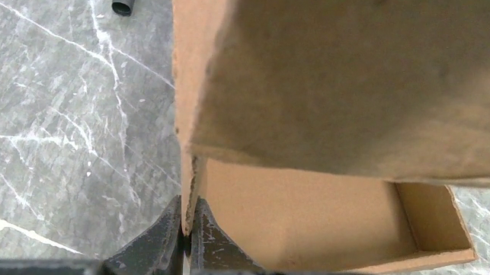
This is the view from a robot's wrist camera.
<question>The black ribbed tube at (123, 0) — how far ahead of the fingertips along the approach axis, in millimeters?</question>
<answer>306 mm</answer>
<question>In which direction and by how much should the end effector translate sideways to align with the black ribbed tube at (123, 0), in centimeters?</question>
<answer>9.1 cm left</answer>
